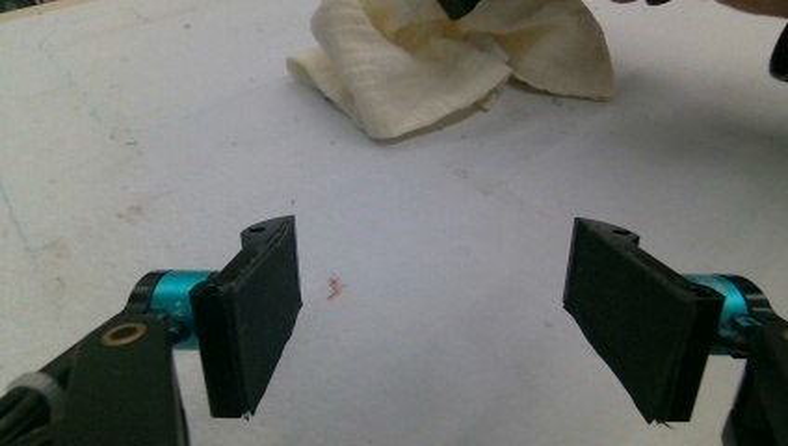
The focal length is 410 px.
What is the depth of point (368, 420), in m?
0.14
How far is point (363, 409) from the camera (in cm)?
13.9
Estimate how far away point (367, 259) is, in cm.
17.9
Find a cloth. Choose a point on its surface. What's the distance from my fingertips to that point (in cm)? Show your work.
Where the fingertips would meet: pixel (428, 249), depth ≈ 11.4 cm
Cloth: pixel (404, 65), depth ≈ 23.7 cm
Ahead = object depth - fingertip depth = 23.7 - 11.4 = 12.3 cm
Right of the fingertips ≈ -0.4 cm
Down from the fingertips ≈ -10.0 cm
Total distance = sqrt(ahead^2 + right^2 + down^2) = sqrt(12.3^2 + (-0.4)^2 + (-10.0)^2) = 15.9 cm
